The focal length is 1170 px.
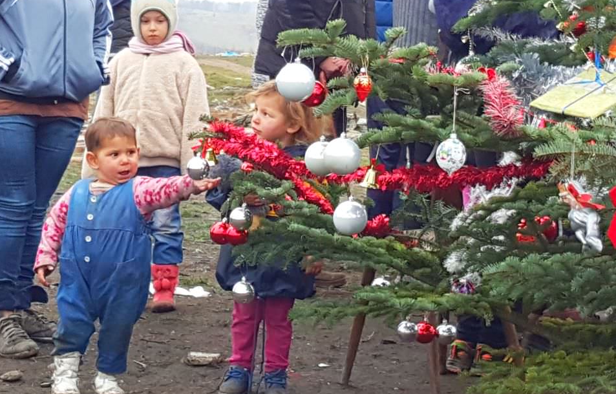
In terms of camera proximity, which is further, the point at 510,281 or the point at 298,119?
the point at 298,119

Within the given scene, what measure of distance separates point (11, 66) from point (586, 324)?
9.04 feet

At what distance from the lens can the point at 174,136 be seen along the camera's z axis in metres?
6.31

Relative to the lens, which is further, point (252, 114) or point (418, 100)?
point (252, 114)

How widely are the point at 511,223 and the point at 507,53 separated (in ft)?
2.31

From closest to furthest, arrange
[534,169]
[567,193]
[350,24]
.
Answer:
1. [567,193]
2. [534,169]
3. [350,24]

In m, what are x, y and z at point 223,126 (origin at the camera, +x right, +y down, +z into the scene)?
(-0.30, -0.25, 4.19)

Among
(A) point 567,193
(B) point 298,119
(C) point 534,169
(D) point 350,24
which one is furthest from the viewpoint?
(D) point 350,24

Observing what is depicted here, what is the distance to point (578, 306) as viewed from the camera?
134 inches

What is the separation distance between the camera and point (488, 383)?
134 inches

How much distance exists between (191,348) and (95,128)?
1.42 meters

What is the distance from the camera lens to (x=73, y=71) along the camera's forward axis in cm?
532

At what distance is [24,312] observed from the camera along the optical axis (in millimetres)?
5604

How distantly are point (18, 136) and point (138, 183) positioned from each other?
777 millimetres

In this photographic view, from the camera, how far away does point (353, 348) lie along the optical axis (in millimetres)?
5057

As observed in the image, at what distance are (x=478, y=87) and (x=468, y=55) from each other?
114cm

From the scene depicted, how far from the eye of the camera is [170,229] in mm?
6464

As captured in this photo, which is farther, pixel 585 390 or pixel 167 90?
pixel 167 90

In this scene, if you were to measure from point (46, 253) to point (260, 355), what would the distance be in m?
1.18

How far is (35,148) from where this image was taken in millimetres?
5415

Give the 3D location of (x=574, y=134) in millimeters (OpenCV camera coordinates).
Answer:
(719, -167, 3140)

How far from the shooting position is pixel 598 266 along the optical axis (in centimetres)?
335

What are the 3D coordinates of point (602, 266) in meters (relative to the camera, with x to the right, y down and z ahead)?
(0.84, 0.20, 3.34)
